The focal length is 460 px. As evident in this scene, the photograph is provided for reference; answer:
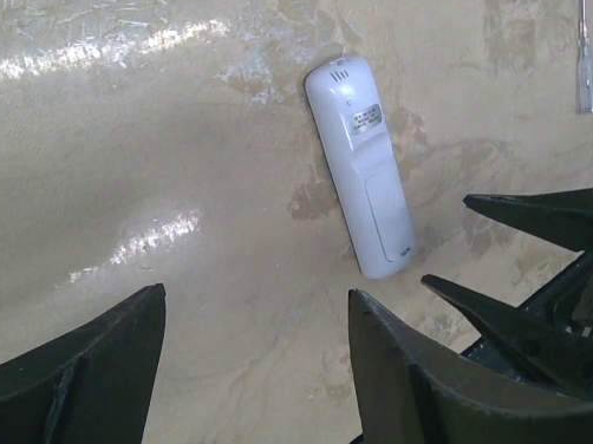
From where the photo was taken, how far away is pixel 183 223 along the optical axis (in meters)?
0.238

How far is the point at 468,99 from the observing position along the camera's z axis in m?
0.355

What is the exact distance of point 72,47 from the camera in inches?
7.72

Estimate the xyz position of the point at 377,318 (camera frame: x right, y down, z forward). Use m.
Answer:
(0.020, 0.024, 0.114)

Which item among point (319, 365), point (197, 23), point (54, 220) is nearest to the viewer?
point (54, 220)

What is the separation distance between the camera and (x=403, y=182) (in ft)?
1.076

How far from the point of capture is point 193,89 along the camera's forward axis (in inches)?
9.07

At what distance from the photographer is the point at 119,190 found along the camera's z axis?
0.711 feet

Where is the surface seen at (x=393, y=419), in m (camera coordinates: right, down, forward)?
(0.019, 0.040, 0.092)

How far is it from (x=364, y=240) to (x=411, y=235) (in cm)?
4.1

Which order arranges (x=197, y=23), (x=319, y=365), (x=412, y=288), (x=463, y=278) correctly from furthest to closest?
(x=463, y=278)
(x=412, y=288)
(x=319, y=365)
(x=197, y=23)

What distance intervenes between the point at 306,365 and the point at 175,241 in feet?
0.413

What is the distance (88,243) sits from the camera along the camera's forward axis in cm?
21.2

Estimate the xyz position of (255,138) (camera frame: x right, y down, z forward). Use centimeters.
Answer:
(-2.3, -4.6, 25.5)

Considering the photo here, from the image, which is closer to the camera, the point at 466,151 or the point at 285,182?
the point at 285,182

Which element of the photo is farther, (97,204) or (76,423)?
(97,204)

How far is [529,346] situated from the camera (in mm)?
207

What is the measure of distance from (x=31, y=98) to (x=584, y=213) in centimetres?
25.3

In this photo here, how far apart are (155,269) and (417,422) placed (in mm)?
181

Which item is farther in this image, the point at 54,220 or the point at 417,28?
the point at 417,28

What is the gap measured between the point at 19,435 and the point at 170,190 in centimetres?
17.7

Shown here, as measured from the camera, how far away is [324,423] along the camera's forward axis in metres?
0.318
